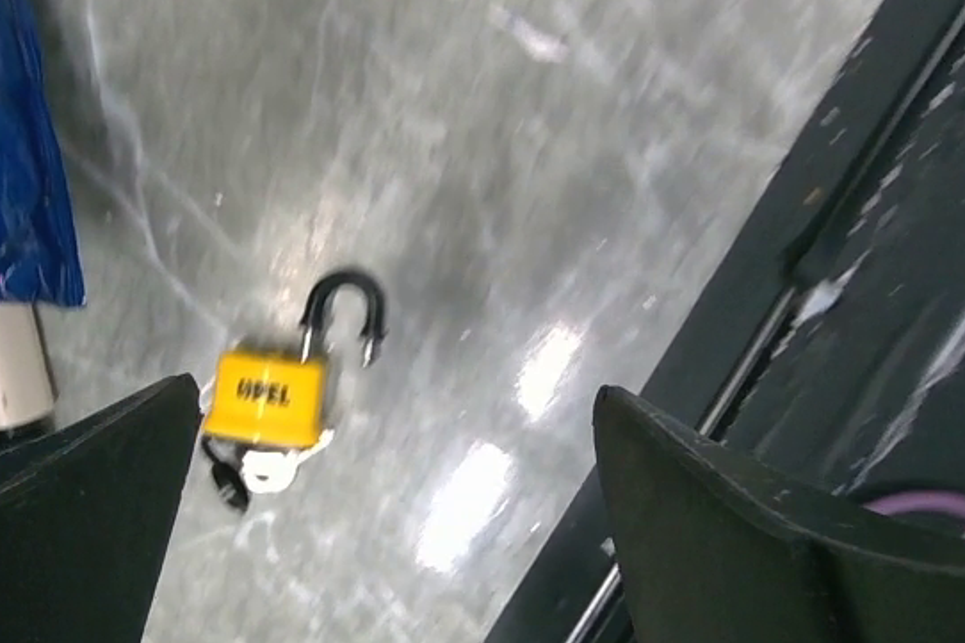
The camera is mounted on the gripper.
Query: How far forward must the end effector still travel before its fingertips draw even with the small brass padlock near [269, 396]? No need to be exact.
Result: Roughly 8 centimetres.
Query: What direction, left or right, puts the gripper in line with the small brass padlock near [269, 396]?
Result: I'd say left.
